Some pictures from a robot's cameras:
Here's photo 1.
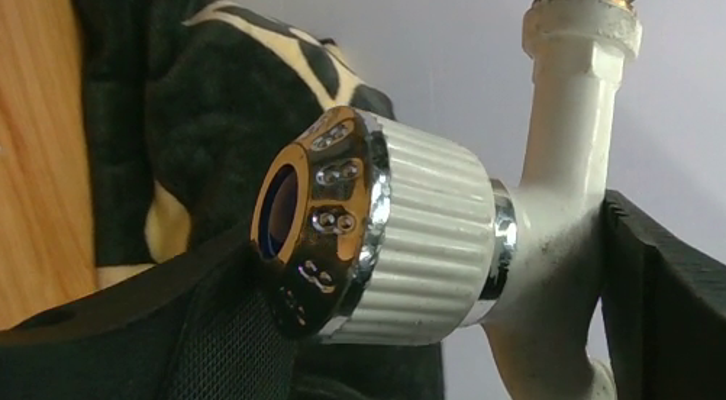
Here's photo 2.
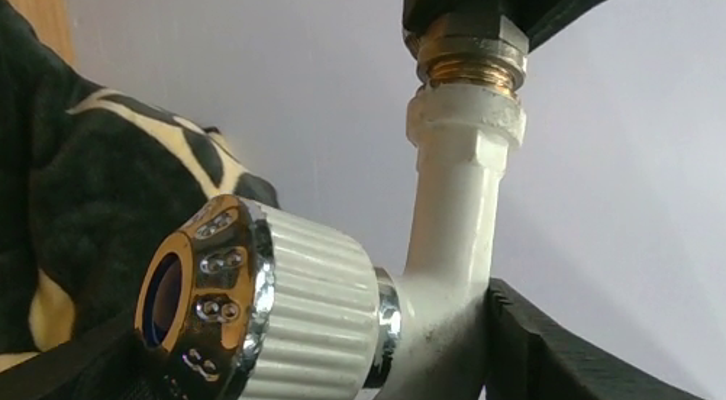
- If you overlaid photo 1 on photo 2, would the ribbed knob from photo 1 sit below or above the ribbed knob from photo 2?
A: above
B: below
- A: above
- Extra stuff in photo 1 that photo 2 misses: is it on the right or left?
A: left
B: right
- A: left
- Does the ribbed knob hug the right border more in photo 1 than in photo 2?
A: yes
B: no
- A: yes
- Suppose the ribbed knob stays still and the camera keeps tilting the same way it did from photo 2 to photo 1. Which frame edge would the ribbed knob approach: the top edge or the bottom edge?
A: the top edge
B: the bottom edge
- A: the top edge
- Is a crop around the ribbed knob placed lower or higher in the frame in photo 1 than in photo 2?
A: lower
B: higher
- B: higher
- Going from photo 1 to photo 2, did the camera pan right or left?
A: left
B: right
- B: right
